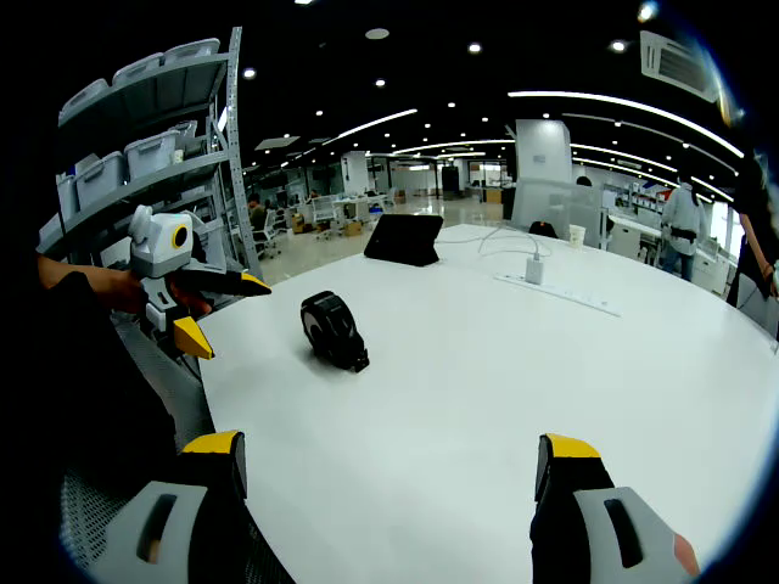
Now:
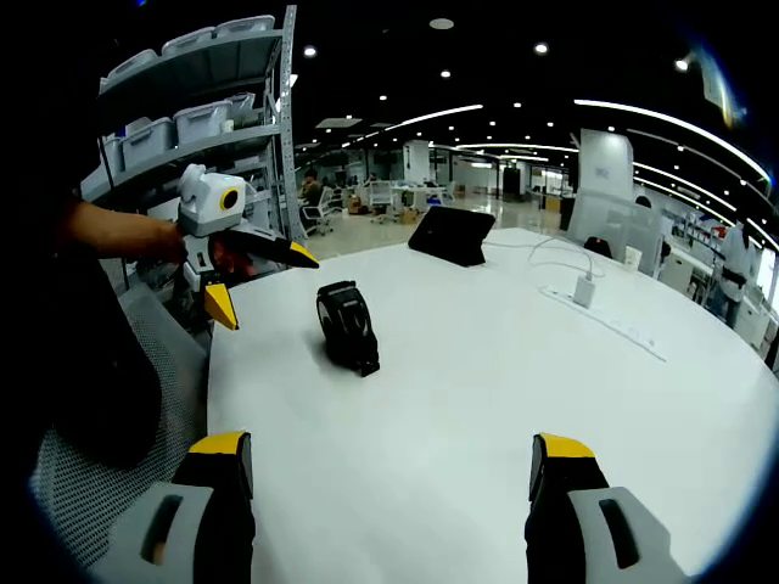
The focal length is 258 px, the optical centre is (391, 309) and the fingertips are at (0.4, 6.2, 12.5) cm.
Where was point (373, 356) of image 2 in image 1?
[362, 353]
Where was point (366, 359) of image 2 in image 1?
[357, 357]
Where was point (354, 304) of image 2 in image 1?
[340, 309]
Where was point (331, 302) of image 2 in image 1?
[318, 310]
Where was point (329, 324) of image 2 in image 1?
[317, 331]
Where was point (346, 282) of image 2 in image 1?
[326, 292]
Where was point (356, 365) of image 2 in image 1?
[348, 364]
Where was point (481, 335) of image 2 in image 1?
[450, 322]
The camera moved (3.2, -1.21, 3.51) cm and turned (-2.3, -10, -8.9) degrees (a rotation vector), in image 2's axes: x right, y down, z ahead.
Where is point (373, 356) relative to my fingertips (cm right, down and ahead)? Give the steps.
Match in image 1: (362, 353)
Lens distortion: small
Corrected for the turn = (362, 353) rotated by (2.3, 10, 8.9) degrees = (401, 341)
Shift in x = 401 - 373 = 28 px
Pixels from centre = 401 - 391 = 10 px
Depth = (focal length * move right - pixels from centre * move ahead) / shift = (258 * 3.2 - 10 * 3.51) / 28 = (825.6 - 35.1) / 28 = 790.5 / 28 = 28.2 cm
Right of the camera = (x - centre x) * depth / focal length = (373 - 391) * 28.2 / 258 = -2.0 cm
Down from the camera = (y - centre y) * depth / focal length = (356 - 309) * 28.2 / 258 = 5.1 cm
From the fingertips = (right, down, depth) - fingertips = (-2.0, 5.1, 28.2) - (0.4, 6.2, 12.5) = (-2.4, -1.1, 15.7) cm
Would closing now pinch that exact spot? no
